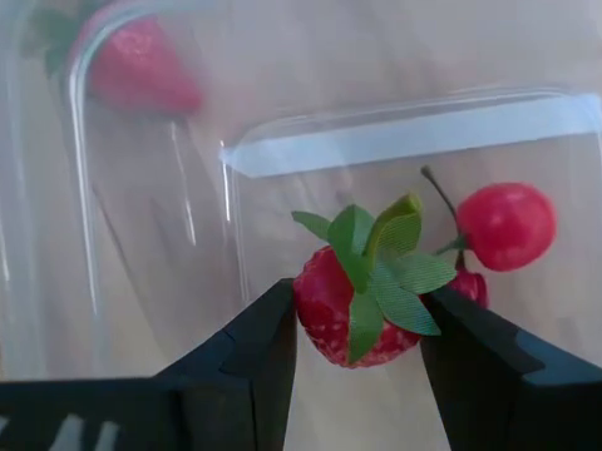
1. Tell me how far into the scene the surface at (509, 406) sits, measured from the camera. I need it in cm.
Maybe 6.1 cm.
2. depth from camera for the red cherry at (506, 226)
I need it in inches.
I'd estimate 4.2 in.
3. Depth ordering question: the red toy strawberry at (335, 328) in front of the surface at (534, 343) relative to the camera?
No
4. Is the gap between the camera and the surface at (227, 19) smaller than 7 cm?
No
